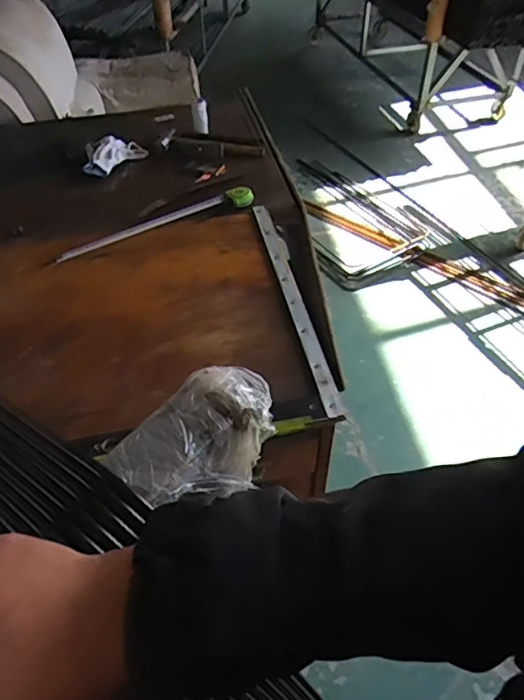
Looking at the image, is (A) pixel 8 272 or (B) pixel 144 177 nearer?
(A) pixel 8 272

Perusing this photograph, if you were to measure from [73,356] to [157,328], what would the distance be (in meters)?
0.17

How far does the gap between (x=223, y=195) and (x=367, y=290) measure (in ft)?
3.65

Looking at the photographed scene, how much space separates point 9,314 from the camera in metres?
1.13

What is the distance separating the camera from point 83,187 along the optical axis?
140.8 centimetres

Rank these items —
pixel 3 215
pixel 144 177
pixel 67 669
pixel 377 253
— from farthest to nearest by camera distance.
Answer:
pixel 377 253 > pixel 144 177 > pixel 3 215 > pixel 67 669

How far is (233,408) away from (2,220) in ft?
3.69

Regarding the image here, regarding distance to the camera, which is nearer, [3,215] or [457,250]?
[3,215]

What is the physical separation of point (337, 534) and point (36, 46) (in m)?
2.30

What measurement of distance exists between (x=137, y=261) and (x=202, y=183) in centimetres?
36.5

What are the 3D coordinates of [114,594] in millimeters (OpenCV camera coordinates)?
(-78, 128, 280)

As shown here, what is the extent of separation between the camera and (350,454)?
170.8 cm

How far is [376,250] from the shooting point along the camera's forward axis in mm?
2489

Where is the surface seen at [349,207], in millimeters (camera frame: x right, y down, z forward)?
(432, -703, 2639)

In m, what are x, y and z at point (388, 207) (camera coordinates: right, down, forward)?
(0.631, -0.712, 2.657)

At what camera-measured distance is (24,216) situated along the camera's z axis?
1.30 metres

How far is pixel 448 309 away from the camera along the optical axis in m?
2.23

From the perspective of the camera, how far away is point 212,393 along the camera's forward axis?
0.43 m

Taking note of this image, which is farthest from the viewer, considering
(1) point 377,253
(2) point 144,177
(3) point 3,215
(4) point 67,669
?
(1) point 377,253

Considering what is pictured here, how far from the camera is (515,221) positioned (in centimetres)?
255.4

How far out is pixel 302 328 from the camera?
102.0 cm

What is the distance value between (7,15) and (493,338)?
2.17 meters

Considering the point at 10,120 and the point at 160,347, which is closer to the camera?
the point at 160,347
